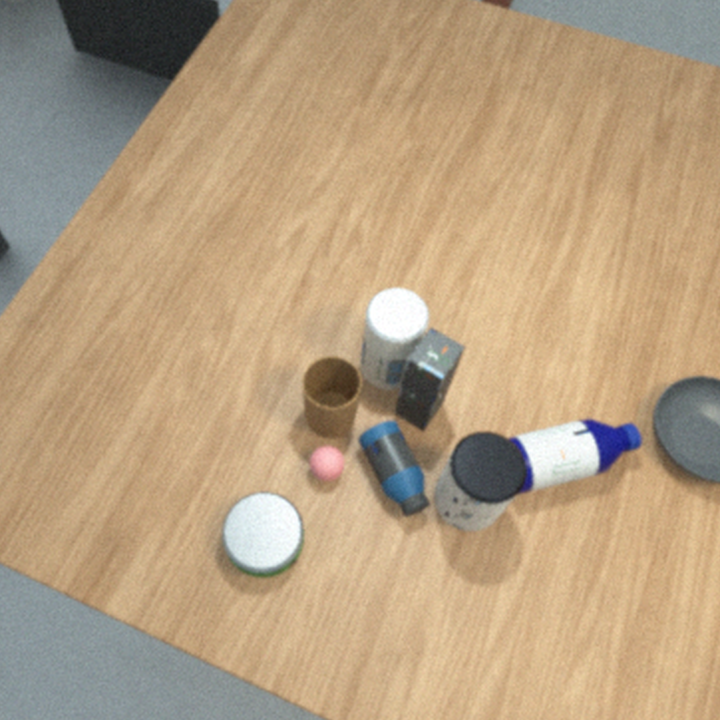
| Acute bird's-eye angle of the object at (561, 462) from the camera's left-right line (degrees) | 16 |
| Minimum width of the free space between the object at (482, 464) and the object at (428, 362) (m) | 0.053 |
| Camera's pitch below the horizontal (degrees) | 62 |
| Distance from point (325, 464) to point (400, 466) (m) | 0.080 |
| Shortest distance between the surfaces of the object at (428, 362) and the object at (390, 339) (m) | 0.007 |
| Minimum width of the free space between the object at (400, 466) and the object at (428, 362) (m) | 0.019 |
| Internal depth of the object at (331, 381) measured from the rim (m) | 0.084 |
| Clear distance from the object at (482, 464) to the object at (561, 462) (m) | 0.008 |
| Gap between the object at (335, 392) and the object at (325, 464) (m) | 0.017 |
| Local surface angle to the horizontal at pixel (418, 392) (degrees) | 90 |
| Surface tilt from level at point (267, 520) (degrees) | 0 |
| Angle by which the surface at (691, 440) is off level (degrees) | 0 |
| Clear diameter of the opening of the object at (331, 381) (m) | 0.060 |
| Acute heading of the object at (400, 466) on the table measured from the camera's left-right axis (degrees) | 65 |
